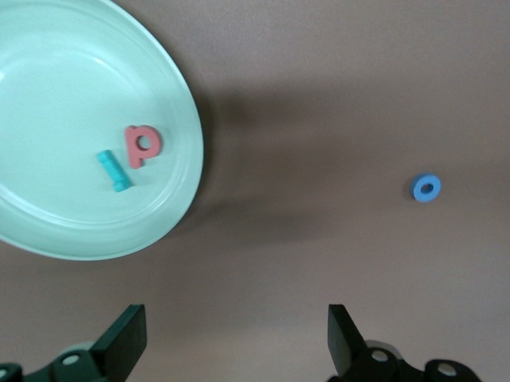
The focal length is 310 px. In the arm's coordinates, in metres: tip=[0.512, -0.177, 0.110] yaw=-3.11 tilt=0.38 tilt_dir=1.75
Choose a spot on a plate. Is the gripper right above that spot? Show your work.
Plate: at (48, 231)
Going straight down, the gripper lands at: (237, 206)
Offset right in the image ≈ -0.154 m
Offset up in the image ≈ -0.006 m
Image right, in the arm's axes = (cos(yaw), sin(yaw)) = (cos(-3.11), sin(-3.11)) = (-1.000, -0.032)
Image up, in the arm's axes = (-sin(yaw), cos(yaw)) = (0.032, -1.000)
Move = offset right × image right + offset up × image up = -0.154 × (-1.000, -0.032) + (-0.006) × (0.032, -1.000) = (0.154, 0.011) m
Target = tip + move = (0.512, -0.177) + (0.154, 0.011) = (0.666, -0.166) m
Length of the move = √(0.154² + 0.011²) = 0.154 m
Lined up (within 0.02 m)? 0.154 ≥ 0.02, so no
